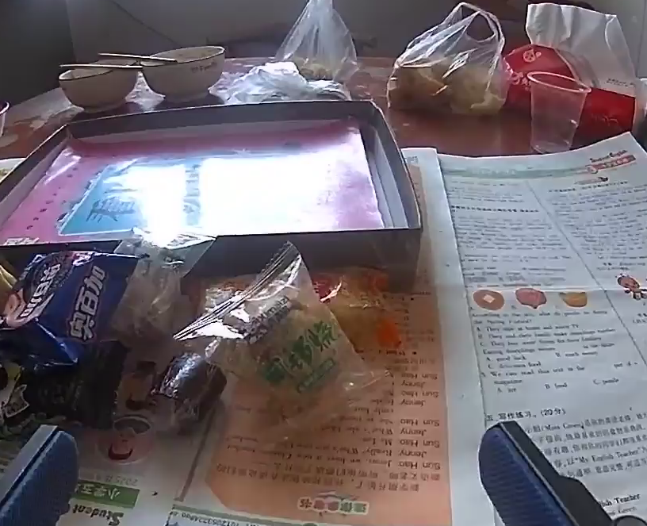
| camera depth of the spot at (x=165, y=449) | 0.19 m |
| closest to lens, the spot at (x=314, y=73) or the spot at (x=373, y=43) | the spot at (x=314, y=73) |
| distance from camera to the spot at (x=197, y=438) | 0.19 m |
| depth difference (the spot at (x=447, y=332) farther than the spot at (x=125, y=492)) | 0.08 m |
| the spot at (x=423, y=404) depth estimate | 0.21 m |
